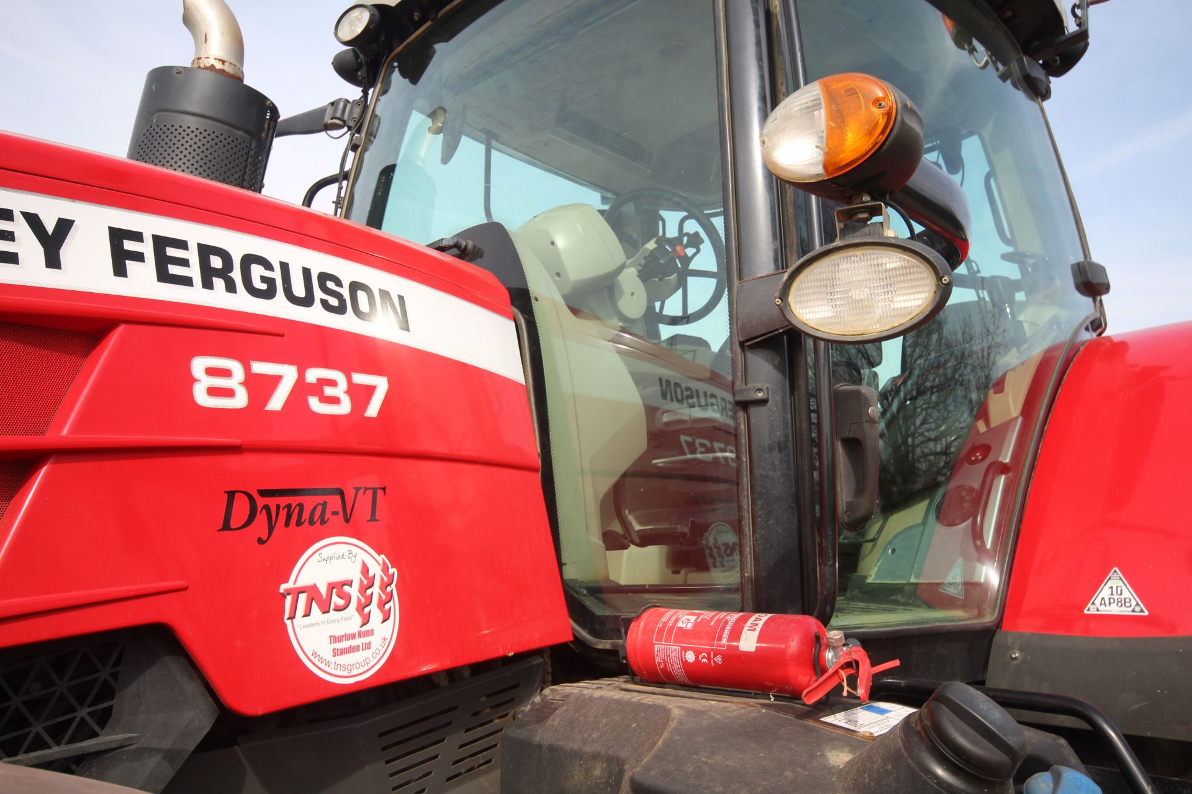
Guess the length of the black plastic cap seen at x=974, y=732. Give it in metres.
about 0.11 m
How wide should I open the fingers to get around the fire extinguisher seen at x=747, y=652? Give it in metres.
about 0.09 m
Quick question, how long is the fire extinguisher seen at x=747, y=652? Give it in metres.
about 0.31 m
The round headlight seen at x=865, y=289, length end to end? Give it in metres.
about 0.20 m
What distance separates the fire extinguisher seen at x=747, y=652 from the round headlight seen at x=865, y=289? Give it in metres.
about 0.44 m
